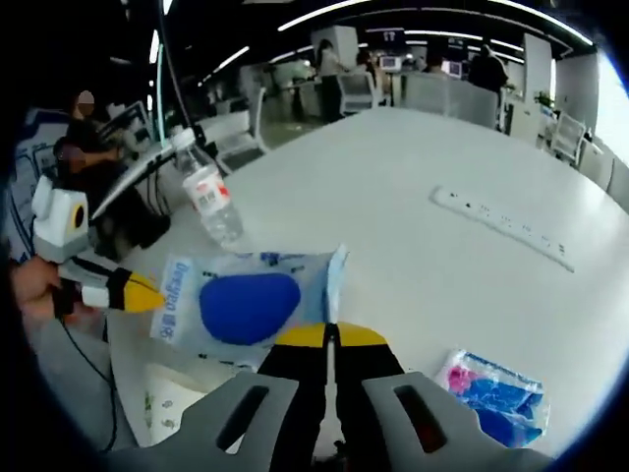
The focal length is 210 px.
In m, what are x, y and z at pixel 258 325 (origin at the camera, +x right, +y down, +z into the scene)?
(-0.058, 0.085, 0.165)

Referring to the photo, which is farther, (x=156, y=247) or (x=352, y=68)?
(x=352, y=68)

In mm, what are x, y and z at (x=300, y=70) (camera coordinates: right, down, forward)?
(-499, -3278, 3342)

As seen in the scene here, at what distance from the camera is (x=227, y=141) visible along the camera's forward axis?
1535 millimetres

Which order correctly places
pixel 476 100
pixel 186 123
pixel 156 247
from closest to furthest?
pixel 156 247 < pixel 186 123 < pixel 476 100

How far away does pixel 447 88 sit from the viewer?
2.019 feet

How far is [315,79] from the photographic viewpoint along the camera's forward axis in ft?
9.820

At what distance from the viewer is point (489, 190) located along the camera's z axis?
0.285m

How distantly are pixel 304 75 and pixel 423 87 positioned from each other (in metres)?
3.813

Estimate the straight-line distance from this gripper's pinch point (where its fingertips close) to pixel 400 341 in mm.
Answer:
79

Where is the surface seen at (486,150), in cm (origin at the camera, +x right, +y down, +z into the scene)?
(43.0, -21.1, 40.2)

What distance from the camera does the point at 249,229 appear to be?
31.2cm

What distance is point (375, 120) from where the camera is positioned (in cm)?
64.7

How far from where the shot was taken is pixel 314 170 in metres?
0.416

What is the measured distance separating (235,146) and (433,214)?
1566 millimetres

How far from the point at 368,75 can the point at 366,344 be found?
2.512 meters

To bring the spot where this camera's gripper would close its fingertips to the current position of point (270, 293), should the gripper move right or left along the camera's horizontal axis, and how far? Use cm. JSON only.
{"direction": "left", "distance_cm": 6.1}

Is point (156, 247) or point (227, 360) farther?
point (156, 247)

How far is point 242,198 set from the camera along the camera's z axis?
390mm

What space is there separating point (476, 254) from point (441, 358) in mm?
136

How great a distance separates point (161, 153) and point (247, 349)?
408mm

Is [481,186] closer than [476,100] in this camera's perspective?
Yes

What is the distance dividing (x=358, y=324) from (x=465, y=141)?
570 millimetres

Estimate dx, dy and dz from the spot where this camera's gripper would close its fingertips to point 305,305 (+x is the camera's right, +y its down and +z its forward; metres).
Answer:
(-0.028, 0.010, 0.045)

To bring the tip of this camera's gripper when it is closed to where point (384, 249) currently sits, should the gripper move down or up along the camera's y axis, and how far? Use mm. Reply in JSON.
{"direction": "up", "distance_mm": 33}

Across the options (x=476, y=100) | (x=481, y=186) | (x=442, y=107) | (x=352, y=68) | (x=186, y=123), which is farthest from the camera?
(x=352, y=68)

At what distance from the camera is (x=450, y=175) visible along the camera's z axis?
33.3 centimetres
